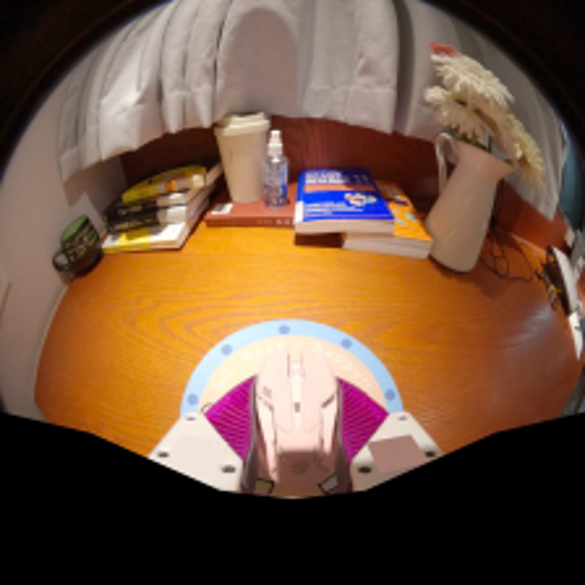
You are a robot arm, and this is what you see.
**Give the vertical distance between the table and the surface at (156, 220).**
Relative to the table, the height of the surface at (156, 220) is 4.1 cm.

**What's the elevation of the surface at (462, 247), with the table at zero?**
Relative to the table, the height of the surface at (462, 247) is 4.8 cm.

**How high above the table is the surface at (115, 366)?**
Relative to the table, the height of the surface at (115, 366) is 0.0 cm.

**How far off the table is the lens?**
The lens's height over the table is 22.2 cm.

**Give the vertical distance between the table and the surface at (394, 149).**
Relative to the table, the height of the surface at (394, 149) is 12.2 cm.

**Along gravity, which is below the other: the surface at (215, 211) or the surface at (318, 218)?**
Of the surface at (215, 211) and the surface at (318, 218), the surface at (215, 211) is lower.

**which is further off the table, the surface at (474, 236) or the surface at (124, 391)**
The one that's higher is the surface at (474, 236).

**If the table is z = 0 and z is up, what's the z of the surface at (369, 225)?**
The surface at (369, 225) is 5.0 cm above the table.

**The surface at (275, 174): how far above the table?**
The surface at (275, 174) is 9.0 cm above the table.

